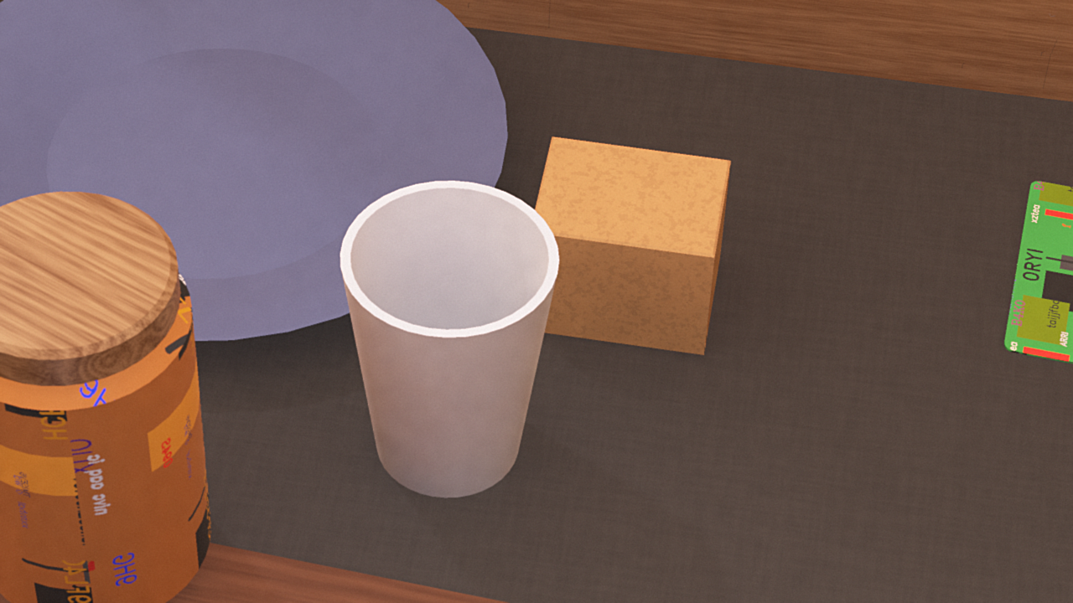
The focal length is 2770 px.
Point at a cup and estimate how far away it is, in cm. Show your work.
Position in the image: (448, 281)
Opposite edges: (400, 483), (466, 182)
Size in pixels = sqrt((466 - 400)^2 + (483 - 182)^2) = 308 px
True size ≈ 10.2 cm
Distance from the camera = focal length * true size / size in pixels = 2770 * 10.2 / 308 = 91.7 cm
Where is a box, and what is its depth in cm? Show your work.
Position in the image: (634, 243)
Opposite edges: (613, 341), (638, 148)
Size in pixels = sqrt((638 - 613)^2 + (341 - 148)^2) = 195 px
True size ≈ 6.6 cm
Distance from the camera = focal length * true size / size in pixels = 2770 * 6.6 / 195 = 93.8 cm
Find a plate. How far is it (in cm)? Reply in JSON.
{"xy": [246, 131], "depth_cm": 100.4}
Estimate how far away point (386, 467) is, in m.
0.900
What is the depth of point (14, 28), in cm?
101.8
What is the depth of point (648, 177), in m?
0.929
